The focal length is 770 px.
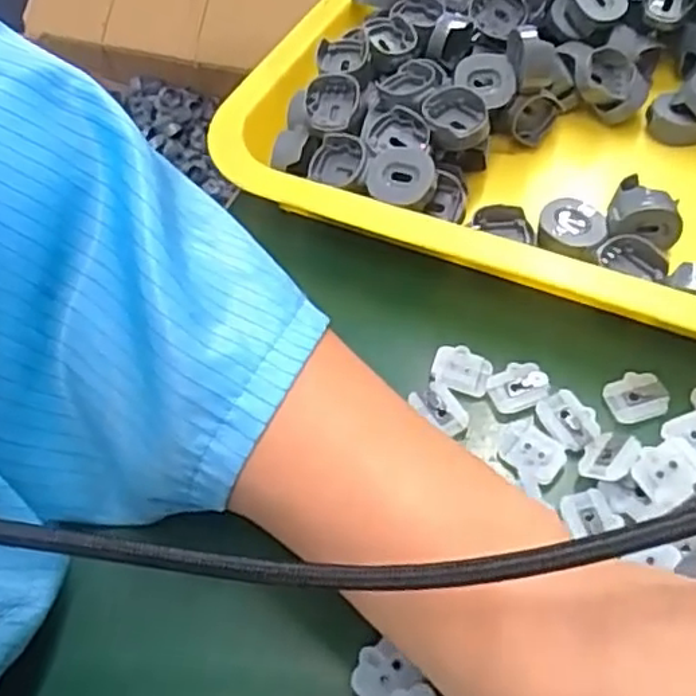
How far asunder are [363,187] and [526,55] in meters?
0.095

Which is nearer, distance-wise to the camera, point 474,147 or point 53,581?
point 53,581

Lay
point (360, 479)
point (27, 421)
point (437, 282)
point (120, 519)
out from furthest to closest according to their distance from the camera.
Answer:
point (437, 282) > point (120, 519) > point (27, 421) > point (360, 479)

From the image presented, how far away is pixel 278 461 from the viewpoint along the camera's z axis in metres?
0.216

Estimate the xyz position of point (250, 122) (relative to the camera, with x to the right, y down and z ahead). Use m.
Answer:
(-0.044, -0.103, 0.339)

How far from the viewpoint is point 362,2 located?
0.382 m

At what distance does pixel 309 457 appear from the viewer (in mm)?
215

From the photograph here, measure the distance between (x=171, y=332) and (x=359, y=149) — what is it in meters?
0.134

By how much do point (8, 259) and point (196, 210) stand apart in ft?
0.205

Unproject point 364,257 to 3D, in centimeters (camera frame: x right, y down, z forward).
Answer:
(0.7, -4.0, 33.0)

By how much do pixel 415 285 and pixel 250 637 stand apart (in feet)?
0.488

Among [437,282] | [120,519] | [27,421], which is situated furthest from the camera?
[437,282]

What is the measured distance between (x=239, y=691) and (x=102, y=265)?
0.132 metres

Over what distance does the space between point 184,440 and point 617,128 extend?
25.8 cm

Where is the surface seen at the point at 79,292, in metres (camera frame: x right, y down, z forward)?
(-0.083, -0.018, 0.242)

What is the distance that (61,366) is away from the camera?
9.67 inches

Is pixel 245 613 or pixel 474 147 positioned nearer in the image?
pixel 245 613

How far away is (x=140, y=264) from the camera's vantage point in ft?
0.734

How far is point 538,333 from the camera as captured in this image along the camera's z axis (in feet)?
0.995

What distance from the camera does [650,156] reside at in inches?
13.91

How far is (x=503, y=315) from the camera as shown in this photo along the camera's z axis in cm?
31.0

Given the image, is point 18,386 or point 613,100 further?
point 613,100

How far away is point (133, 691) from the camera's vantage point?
234 mm
